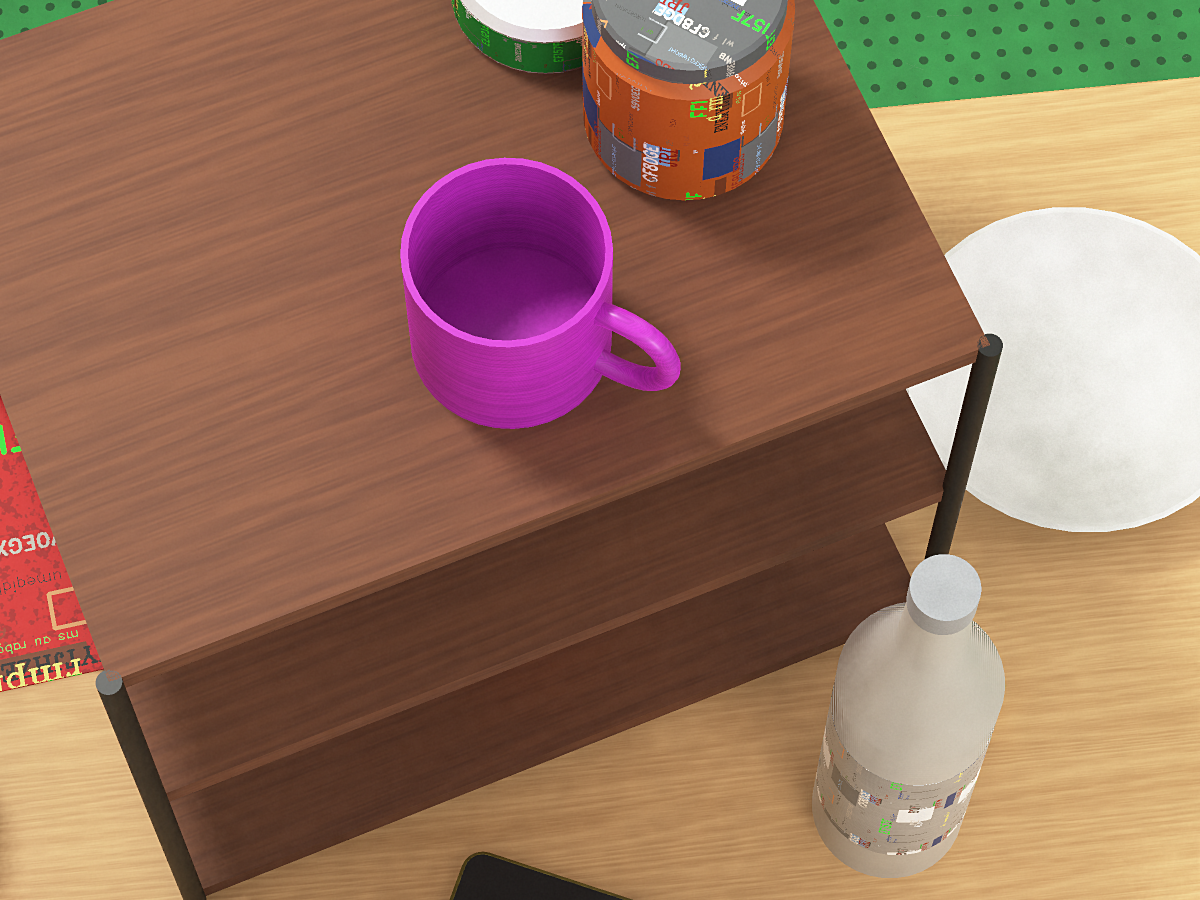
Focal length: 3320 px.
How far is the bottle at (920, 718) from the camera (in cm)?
149.8
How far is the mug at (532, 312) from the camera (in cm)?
141.0
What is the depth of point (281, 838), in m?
1.646
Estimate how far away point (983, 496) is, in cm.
169.6
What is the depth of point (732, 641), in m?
1.688
